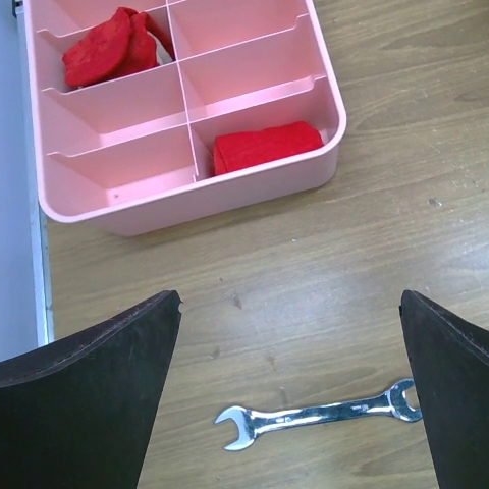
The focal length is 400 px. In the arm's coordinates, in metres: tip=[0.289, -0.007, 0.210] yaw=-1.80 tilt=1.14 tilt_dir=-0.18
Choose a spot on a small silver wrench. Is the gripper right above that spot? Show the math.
Small silver wrench: at (253, 423)
Spot straight below the gripper: (319, 332)
Gap right in the image: about -0.055 m
Gap up in the image: about -0.072 m
Image right, in the arm's axes = (cos(yaw), sin(yaw)) = (cos(-1.80), sin(-1.80)) = (-0.227, -0.974)
Image up, in the arm's axes = (-sin(yaw), cos(yaw)) = (0.974, -0.227)
Move = gap right * image right + gap up * image up = -0.055 * (-0.227, -0.974) + (-0.072) * (0.974, -0.227) = (-0.058, 0.070) m
Target = tip + move = (0.289, -0.007) + (-0.058, 0.070) = (0.231, 0.063) m
Length of the move = sqrt((-0.058)^2 + 0.070^2) = 0.091 m
Lined up (within 0.02 m)? 0.091 >= 0.02, so no
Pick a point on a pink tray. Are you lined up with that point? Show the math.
Pink tray: at (123, 147)
Spot straight below the gripper: (319, 332)
Gap right in the image: about -0.155 m
Gap up in the image: about 0.146 m
Image right, in the arm's axes = (cos(yaw), sin(yaw)) = (cos(-1.80), sin(-1.80)) = (-0.227, -0.974)
Image up, in the arm's axes = (-sin(yaw), cos(yaw)) = (0.974, -0.227)
Move = gap right * image right + gap up * image up = -0.155 * (-0.227, -0.974) + 0.146 * (0.974, -0.227) = (0.177, 0.118) m
Target = tip + move = (0.289, -0.007) + (0.177, 0.118) = (0.466, 0.111) m
Length of the move = sqrt(0.177^2 + 0.118^2) = 0.213 m
Lined up (within 0.02 m)? 0.213 >= 0.02, so no
